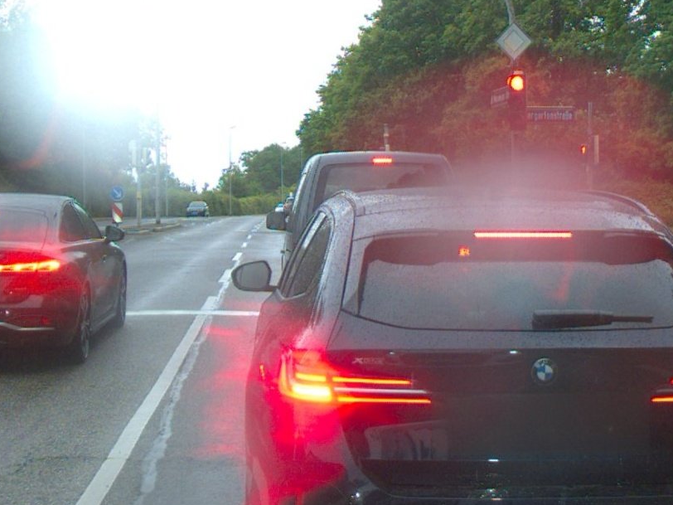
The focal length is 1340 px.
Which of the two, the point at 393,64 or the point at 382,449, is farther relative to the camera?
the point at 393,64

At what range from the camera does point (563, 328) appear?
419 cm

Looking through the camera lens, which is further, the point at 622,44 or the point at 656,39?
the point at 622,44

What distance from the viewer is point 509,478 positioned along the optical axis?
4165 millimetres

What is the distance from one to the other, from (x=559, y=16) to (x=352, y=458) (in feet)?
192

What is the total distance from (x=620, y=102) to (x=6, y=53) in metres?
40.4

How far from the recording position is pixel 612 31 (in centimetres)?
5320

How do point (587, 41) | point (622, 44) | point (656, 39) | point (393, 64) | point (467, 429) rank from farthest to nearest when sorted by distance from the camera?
point (393, 64) > point (587, 41) > point (622, 44) > point (656, 39) > point (467, 429)

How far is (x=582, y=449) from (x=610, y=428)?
11 centimetres

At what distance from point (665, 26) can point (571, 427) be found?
55.3 meters

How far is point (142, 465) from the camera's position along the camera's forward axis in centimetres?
755

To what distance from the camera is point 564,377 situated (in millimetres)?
4171

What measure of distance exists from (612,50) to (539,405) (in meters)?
55.2

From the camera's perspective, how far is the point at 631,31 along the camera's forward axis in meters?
52.6

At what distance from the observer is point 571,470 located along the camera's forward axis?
414 centimetres

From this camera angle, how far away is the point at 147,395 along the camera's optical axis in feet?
33.5

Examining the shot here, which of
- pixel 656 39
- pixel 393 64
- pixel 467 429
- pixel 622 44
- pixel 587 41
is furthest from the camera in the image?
pixel 393 64

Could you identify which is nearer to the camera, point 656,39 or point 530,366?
point 530,366

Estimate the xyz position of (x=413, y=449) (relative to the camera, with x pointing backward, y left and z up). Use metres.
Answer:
(-4.15, -0.24, -0.58)

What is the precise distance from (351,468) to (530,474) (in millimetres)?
550

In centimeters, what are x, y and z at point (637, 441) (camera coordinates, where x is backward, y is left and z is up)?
(-416, -93, -55)

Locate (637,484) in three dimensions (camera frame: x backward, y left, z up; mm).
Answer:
(-4122, -920, -675)

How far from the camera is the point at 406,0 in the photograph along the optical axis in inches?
2667
